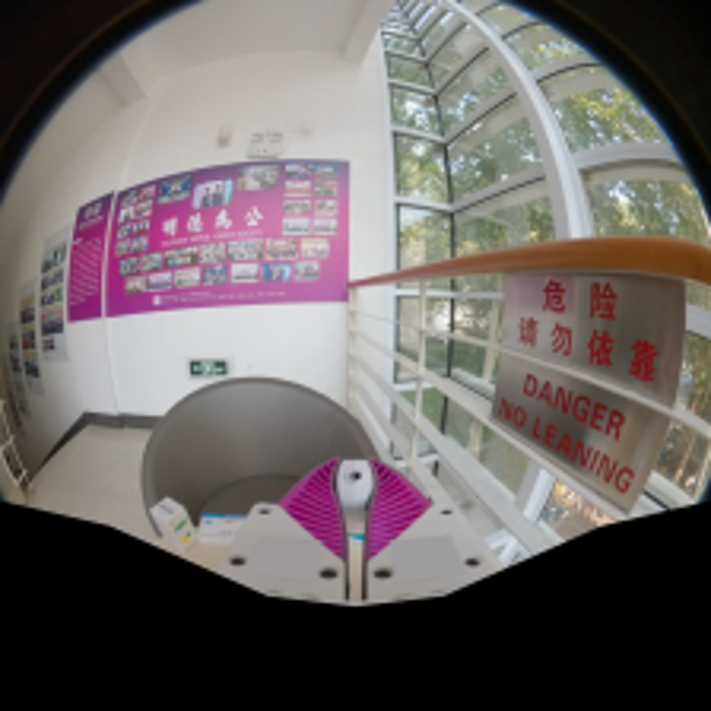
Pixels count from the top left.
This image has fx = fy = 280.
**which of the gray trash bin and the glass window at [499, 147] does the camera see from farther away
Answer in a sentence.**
It would be the glass window.

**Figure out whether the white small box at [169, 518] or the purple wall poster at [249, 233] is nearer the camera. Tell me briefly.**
The white small box, I think.

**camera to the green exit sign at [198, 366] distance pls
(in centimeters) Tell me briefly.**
198.0 centimetres or so.

